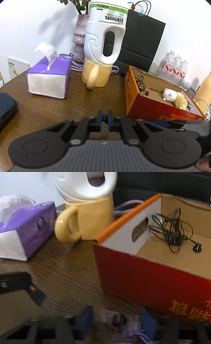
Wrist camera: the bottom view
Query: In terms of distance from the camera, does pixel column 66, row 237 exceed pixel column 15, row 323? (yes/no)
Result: Yes.
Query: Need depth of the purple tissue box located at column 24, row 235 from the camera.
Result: ~25.5 cm.
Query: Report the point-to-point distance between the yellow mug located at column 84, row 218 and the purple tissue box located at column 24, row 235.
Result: ~11.2 cm.
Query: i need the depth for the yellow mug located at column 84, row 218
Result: ~28.1 cm.
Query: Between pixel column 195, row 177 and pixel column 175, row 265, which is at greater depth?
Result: Pixel column 195, row 177.
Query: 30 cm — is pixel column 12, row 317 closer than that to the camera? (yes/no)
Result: Yes.
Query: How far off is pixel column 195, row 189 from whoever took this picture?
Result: ~28.8 cm.
